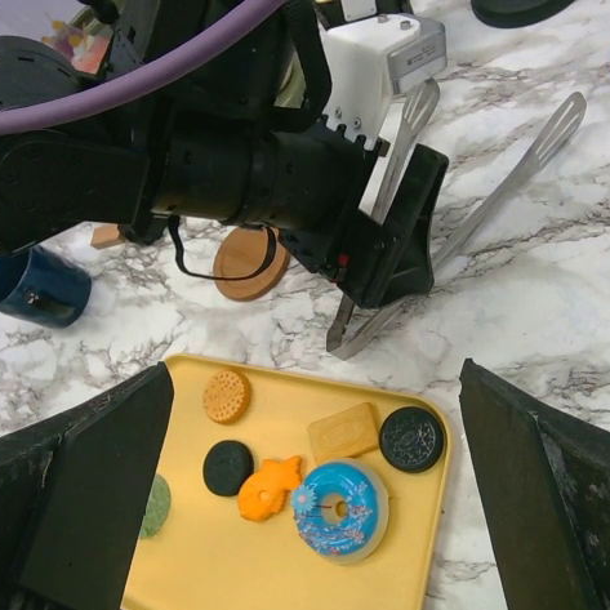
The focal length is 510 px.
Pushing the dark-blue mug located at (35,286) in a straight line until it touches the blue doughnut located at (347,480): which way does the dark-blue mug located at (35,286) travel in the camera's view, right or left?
Right.

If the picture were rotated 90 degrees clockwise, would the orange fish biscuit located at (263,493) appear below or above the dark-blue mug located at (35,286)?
Below.

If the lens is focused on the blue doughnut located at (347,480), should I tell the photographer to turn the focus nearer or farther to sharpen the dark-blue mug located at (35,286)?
Farther.

